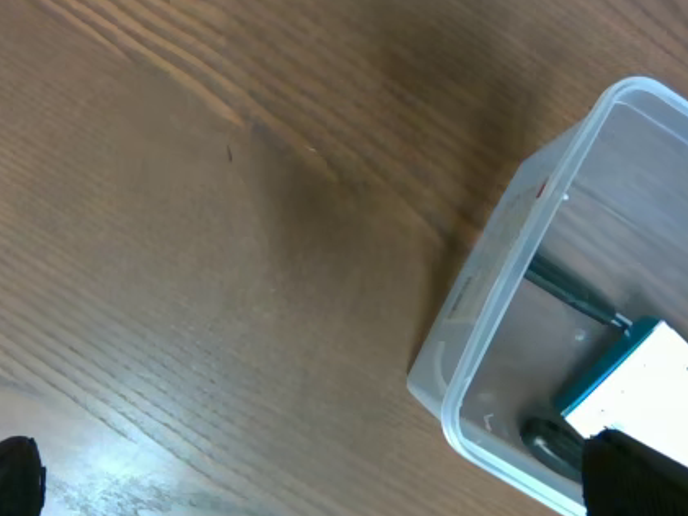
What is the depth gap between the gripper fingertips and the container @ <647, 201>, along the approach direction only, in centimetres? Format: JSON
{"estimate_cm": 25.7}

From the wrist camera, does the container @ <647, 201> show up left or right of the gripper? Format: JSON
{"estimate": "right"}

